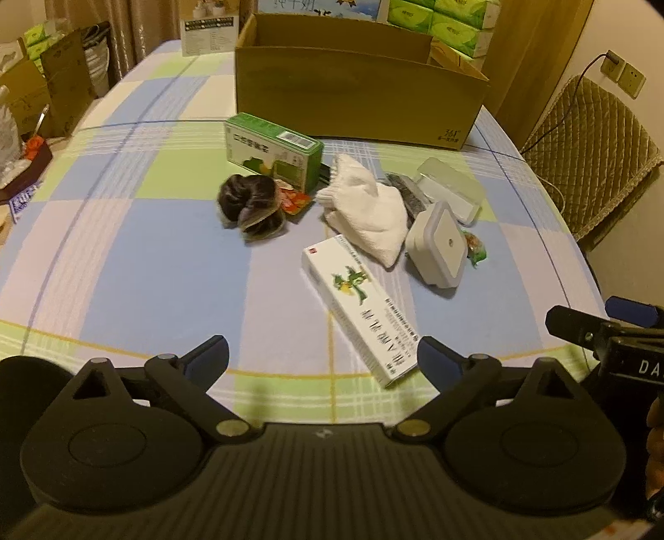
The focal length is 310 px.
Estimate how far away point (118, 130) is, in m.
0.368
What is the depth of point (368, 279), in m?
0.245
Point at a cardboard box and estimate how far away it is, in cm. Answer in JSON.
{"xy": [314, 75], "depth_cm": 31.3}
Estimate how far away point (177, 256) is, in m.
0.264
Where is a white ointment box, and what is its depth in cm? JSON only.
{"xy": [374, 325], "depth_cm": 22.3}
